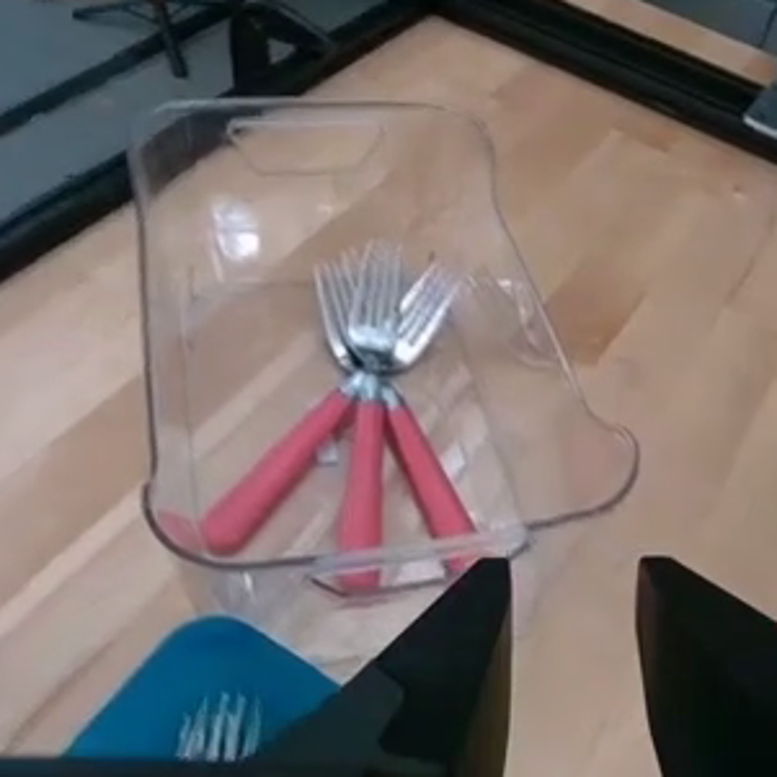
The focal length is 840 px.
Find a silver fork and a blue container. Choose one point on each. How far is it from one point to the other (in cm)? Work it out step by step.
Silver fork: at (218, 736), depth ≈ 30.2 cm
Blue container: at (218, 654), depth ≈ 28.6 cm
Offset across the image ≈ 3.5 cm
Depth offset = 30.2 - 28.6 = 1.6 cm
Distance = √(offset across the image² + depth offset²) = √(3.5² + 1.6²) = 3.8 cm
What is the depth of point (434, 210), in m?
0.496
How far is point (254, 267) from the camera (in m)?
0.478
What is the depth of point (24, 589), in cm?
34.1
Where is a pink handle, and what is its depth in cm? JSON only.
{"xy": [241, 512], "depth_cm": 37.0}
